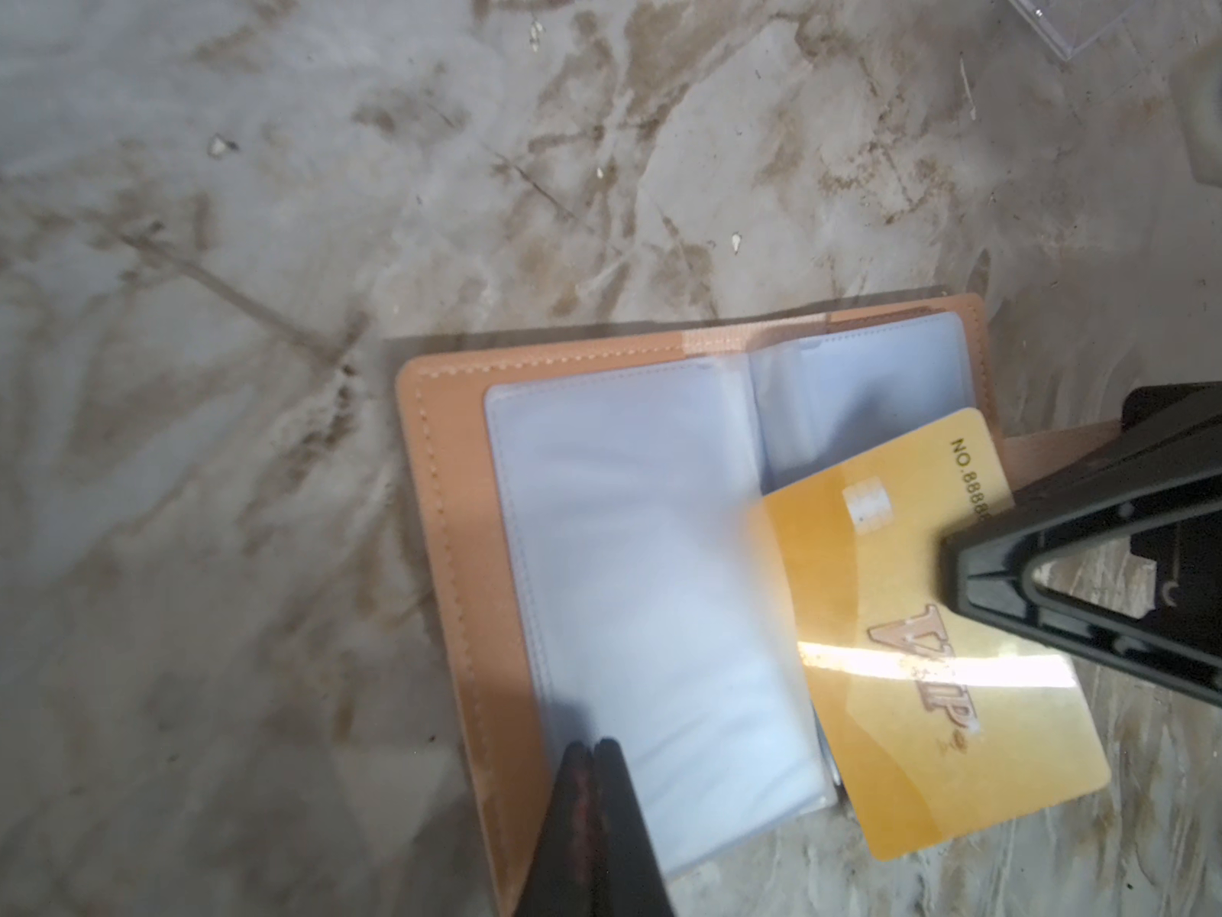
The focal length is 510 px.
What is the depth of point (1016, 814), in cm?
11.3
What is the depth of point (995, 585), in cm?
10.7
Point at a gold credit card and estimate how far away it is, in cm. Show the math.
Position in the image: (900, 604)
Opposite edges: (861, 454), (992, 824)
Apparent span = sqrt((992 - 861)**2 + (824 - 454)**2) = 393 px
Actual span ~ 8.1 cm
Distance from the camera = focal length * actual span / apparent span = 510 * 8.1 / 393 = 10.5 cm
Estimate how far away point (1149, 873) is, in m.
0.181
